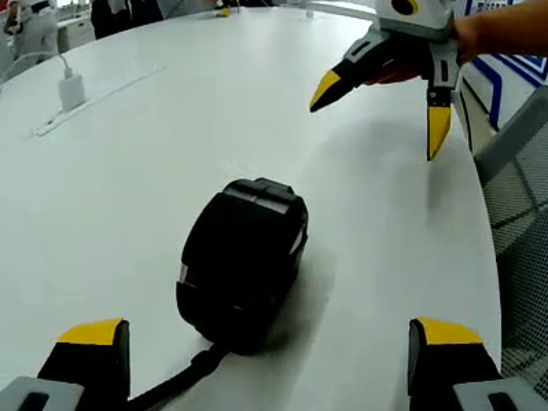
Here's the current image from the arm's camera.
the point at (116, 272) distance from viewpoint (cm) = 18.5
the point at (128, 95) distance from lens (cm) = 41.0
distance from the point at (128, 95) to the point at (149, 241) (cm) = 32.2
